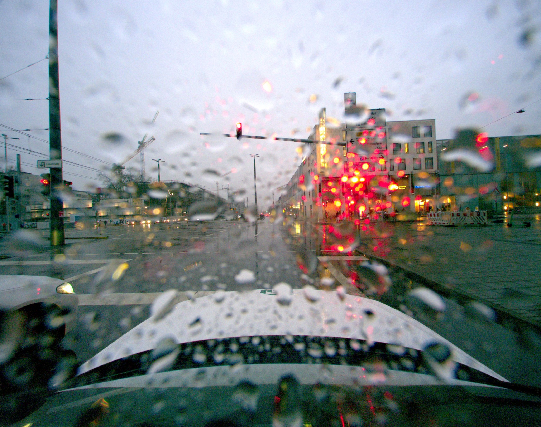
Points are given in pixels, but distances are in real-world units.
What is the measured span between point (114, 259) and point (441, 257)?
33.8 feet

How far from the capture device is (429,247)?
25.0 feet

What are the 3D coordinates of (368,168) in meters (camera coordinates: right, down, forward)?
(20.79, -9.54, 44.88)

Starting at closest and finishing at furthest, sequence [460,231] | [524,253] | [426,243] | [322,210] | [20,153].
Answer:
[524,253], [426,243], [20,153], [460,231], [322,210]

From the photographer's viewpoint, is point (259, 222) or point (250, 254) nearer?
point (250, 254)

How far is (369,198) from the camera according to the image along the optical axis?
1904 inches

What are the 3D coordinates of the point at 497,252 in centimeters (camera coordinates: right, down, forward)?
(676, 120, 614)

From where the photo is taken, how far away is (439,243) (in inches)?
323

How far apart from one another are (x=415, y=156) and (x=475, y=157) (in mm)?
56046

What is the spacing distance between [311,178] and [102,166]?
44.4 metres

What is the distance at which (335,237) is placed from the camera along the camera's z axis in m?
11.9

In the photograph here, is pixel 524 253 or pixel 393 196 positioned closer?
pixel 524 253

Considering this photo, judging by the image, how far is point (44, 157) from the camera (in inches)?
389

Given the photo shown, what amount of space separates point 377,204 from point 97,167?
5260 cm

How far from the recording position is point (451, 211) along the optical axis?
16774 millimetres

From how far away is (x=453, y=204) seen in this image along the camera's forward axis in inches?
598

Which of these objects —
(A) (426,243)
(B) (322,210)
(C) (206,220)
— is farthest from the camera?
(B) (322,210)

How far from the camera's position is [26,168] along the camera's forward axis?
9595 mm

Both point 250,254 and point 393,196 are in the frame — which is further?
point 393,196

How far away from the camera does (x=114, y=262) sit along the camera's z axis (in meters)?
6.45

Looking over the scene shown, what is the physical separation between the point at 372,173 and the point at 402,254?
4292 centimetres

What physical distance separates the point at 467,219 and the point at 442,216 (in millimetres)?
1425

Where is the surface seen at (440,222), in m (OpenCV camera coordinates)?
(13.14, 0.79, 16.02)
